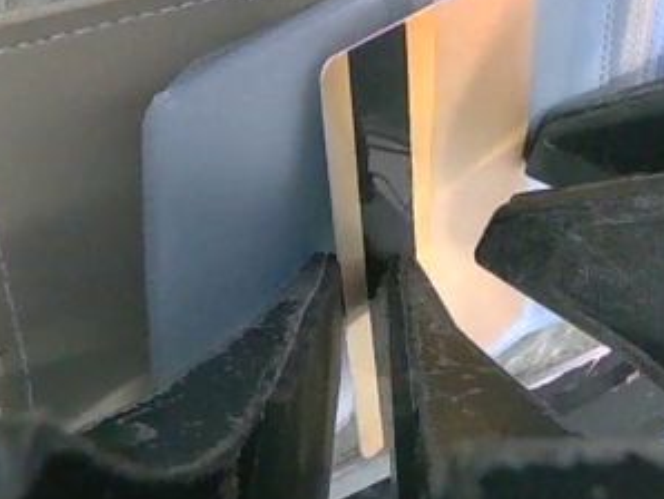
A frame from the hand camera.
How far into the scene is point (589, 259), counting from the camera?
Approx. 13.4 cm.
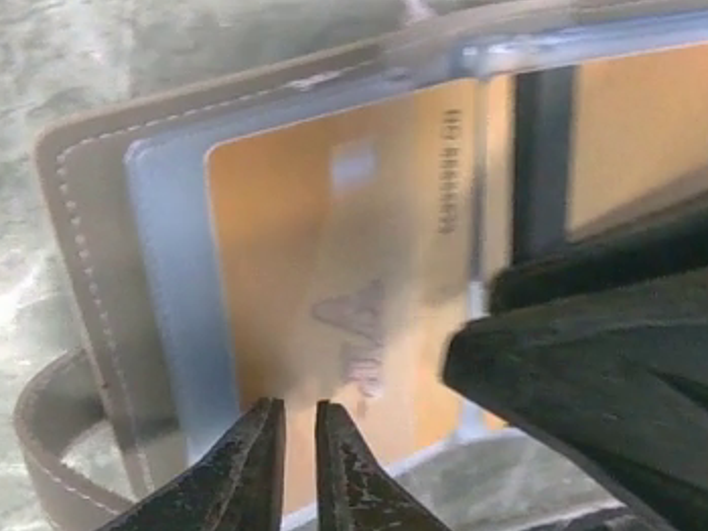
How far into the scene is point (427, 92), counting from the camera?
Approx. 13.7 cm.
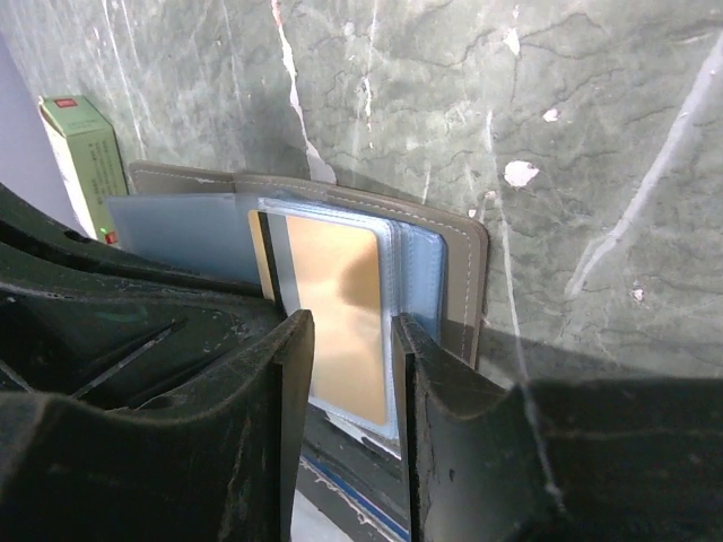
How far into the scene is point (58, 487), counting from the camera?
Approx. 3.6 cm.
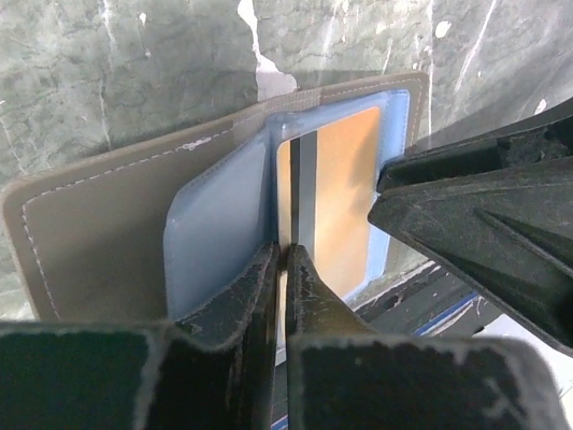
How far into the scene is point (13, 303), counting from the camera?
Approx. 13.4 cm.
